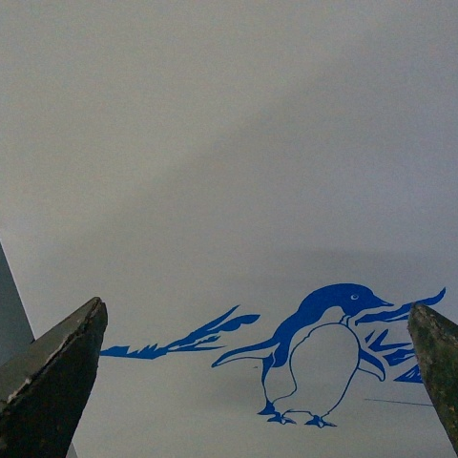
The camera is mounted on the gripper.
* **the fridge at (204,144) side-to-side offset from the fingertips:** left 0.018 m
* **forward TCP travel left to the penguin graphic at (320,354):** 0.094 m
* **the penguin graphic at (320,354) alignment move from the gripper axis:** right 0.053 m / down 0.118 m
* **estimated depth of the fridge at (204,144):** 0.186 m
